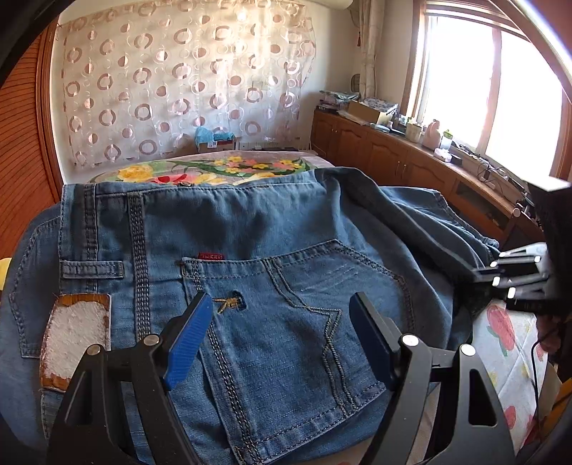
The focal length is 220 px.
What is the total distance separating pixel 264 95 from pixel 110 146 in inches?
51.21

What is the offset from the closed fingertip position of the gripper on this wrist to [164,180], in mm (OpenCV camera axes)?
(-511, -301, 721)

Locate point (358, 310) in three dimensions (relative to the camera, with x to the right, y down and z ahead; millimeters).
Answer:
(36, 32, 97)

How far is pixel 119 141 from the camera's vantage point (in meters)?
1.235

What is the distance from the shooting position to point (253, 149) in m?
1.780

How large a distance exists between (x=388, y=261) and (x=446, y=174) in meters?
1.174

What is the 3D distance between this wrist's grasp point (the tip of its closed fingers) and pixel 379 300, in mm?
93

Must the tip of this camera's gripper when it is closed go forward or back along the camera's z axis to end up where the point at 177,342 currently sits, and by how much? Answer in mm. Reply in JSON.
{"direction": "back", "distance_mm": 60}

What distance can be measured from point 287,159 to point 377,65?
1364 mm

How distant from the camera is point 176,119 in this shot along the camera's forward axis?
1.373 metres

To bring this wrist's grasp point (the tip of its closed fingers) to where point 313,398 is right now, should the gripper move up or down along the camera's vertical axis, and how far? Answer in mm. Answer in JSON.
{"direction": "down", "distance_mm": 60}

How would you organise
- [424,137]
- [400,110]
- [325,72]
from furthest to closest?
[325,72] → [400,110] → [424,137]

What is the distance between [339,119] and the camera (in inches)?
61.70

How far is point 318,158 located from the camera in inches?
52.11

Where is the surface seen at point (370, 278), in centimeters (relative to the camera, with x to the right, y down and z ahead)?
(8.0, 3.3, 18.7)

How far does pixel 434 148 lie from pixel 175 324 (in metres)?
1.647

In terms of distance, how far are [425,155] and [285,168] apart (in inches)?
33.42

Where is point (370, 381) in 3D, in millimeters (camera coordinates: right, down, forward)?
(59, 93, 117)

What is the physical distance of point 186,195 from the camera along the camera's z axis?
0.163 metres

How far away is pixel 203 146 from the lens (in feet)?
4.864

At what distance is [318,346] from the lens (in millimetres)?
135

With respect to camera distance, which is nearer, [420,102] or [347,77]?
[420,102]

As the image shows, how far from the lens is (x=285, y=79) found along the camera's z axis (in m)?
1.481

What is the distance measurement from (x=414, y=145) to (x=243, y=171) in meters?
1.098

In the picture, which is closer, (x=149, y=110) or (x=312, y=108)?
(x=149, y=110)

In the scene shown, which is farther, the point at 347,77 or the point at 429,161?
the point at 347,77

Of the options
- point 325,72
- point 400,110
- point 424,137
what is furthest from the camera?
point 325,72
